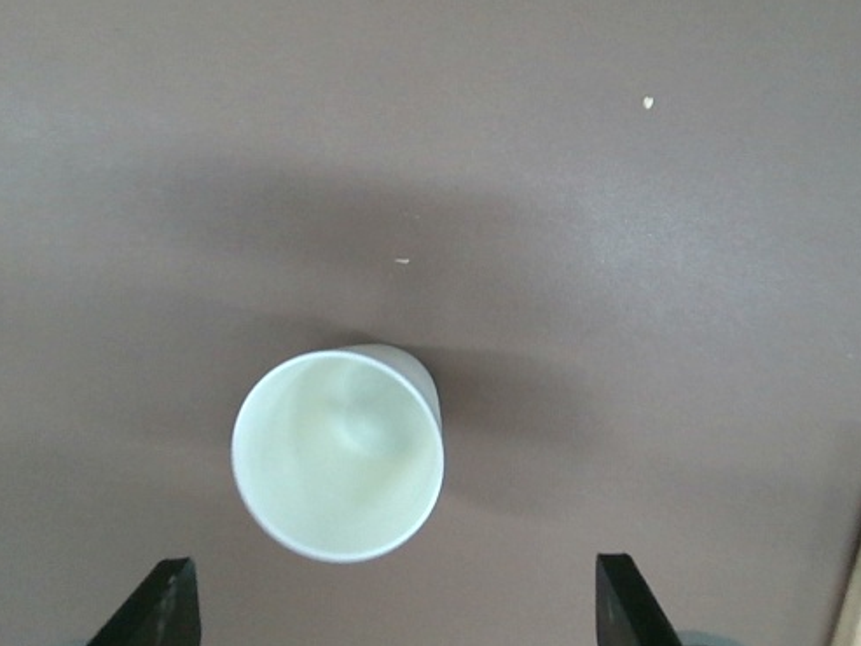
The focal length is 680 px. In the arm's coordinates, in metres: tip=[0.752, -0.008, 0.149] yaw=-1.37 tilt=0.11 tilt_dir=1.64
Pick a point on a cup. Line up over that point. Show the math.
Cup: pixel (337, 447)
Where the gripper would land: (434, 463)
Offset right in the image ≈ -0.052 m
Offset up in the image ≈ -0.014 m (measured in the arm's xy plane; from this camera angle, the point appears above the landing spot)
Image right, in the arm's axes = (cos(yaw), sin(yaw)) = (cos(-1.37), sin(-1.37)) = (0.199, -0.980)
Image up, in the arm's axes = (-sin(yaw), cos(yaw)) = (0.980, 0.199)
Move = offset right · image right + offset up · image up = -0.052 · (0.199, -0.980) + (-0.014) · (0.980, 0.199) = (-0.024, 0.048) m
Goal = tip + move = (0.752, -0.008) + (-0.024, 0.048) = (0.728, 0.040) m
Length of the move = √((-0.024)² + 0.048²) = 0.054 m
Lined up before the move (within 0.02 m)? 0.054 ≥ 0.02, so no
